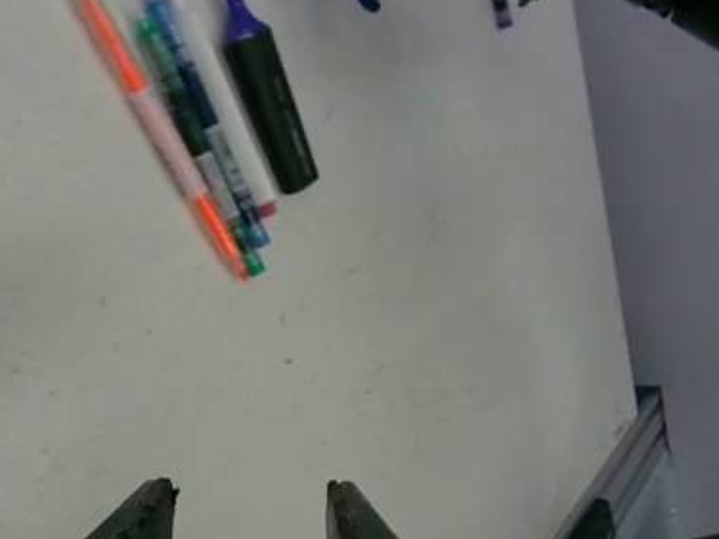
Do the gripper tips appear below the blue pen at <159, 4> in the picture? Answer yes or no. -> yes
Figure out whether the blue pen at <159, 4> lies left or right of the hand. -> left
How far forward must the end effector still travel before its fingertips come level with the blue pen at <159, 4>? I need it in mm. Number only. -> 229
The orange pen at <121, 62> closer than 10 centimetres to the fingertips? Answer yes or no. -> no
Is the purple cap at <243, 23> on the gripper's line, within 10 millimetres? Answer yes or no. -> no
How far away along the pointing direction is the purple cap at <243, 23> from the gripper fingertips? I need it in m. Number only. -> 0.25
